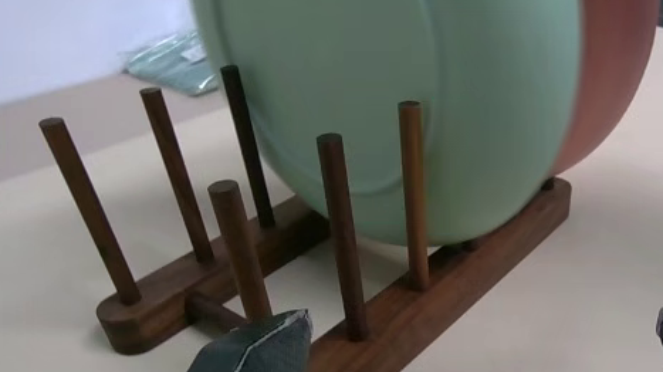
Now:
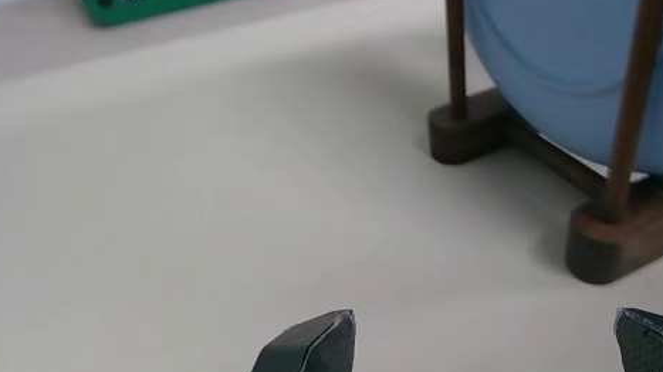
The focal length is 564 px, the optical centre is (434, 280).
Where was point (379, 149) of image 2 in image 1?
[45, 351]
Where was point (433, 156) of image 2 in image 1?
[109, 347]
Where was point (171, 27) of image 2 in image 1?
out of view
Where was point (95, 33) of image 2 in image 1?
out of view
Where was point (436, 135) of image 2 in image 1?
[106, 324]
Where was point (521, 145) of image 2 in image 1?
[207, 313]
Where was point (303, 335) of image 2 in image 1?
on the gripper
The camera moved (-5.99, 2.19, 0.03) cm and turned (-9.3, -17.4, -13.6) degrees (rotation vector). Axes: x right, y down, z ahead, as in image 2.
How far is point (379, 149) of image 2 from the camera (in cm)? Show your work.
Match in image 1: (45, 351)
Lens distortion: too large to triangulate
Depth by eye ≈ 27.7 cm
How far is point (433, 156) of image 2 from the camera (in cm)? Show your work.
Match in image 1: (109, 347)
Lens distortion: small
With the camera's turn undone = (109, 347) rotated by (9.3, 17.4, 13.6) degrees = (311, 202)
Disparity in x = 311 − 433 = -122 px
Pixels from centre = 311 − 434 = -123 px
Depth = (focal length × move right − pixels from centre × move ahead) / disparity = (564 × (-5.99) − (-123) × 0.03) / (-122) = (-3378.36 − (-3.69)) / (-122) = -3374.67 / (-122) = 27.7 cm
